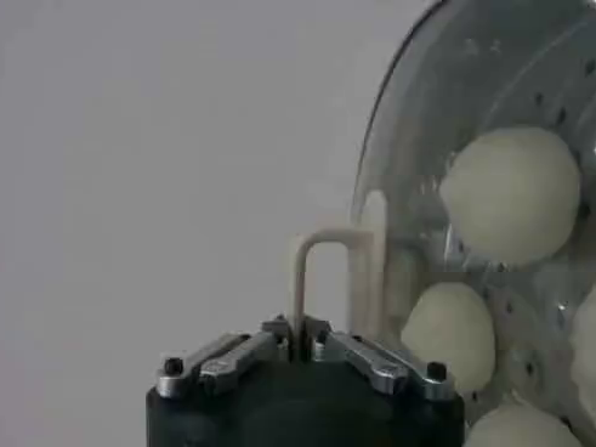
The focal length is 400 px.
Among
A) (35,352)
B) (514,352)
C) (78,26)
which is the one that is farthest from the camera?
(35,352)

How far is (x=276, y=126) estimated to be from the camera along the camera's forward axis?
0.529 meters

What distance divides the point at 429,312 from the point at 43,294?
0.487 metres

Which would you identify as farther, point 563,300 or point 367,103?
point 367,103

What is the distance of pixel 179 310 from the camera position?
1.786 ft

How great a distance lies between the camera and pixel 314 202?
0.553 m

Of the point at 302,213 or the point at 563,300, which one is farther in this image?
the point at 302,213

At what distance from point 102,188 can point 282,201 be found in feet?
0.762

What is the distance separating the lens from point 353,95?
21.24 inches

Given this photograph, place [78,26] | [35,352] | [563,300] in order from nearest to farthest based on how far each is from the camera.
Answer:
1. [563,300]
2. [78,26]
3. [35,352]

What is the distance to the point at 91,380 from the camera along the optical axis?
53.5 cm

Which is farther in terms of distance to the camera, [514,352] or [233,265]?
[233,265]

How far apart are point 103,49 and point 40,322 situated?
36.4 centimetres

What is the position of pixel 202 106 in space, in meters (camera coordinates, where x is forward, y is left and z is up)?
(0.506, 0.122, 0.149)

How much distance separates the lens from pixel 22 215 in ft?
1.592

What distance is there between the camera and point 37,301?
1.685ft

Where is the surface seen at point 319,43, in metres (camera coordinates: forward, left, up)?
(0.531, -0.028, 0.237)

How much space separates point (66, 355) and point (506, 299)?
0.542 metres

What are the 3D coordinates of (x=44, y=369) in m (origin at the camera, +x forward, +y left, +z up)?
(0.528, 0.349, -0.201)

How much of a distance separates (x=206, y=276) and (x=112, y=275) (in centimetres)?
12.7

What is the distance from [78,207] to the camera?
1.624ft

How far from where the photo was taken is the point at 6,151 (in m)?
0.469

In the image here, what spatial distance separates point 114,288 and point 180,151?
8.09 inches
